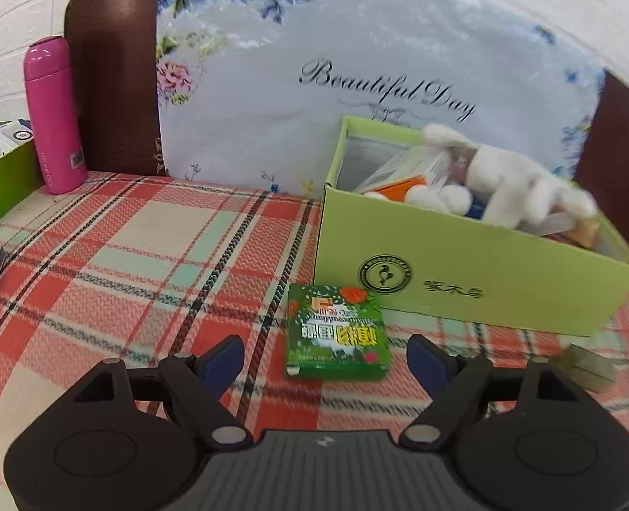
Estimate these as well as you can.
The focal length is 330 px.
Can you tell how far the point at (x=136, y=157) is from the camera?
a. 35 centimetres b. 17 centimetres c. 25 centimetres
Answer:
a
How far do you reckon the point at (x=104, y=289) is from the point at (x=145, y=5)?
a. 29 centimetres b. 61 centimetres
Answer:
a
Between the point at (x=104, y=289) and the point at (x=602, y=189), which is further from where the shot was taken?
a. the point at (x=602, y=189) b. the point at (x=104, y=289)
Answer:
a
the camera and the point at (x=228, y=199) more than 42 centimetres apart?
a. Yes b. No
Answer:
b
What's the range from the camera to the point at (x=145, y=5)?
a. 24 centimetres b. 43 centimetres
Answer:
a
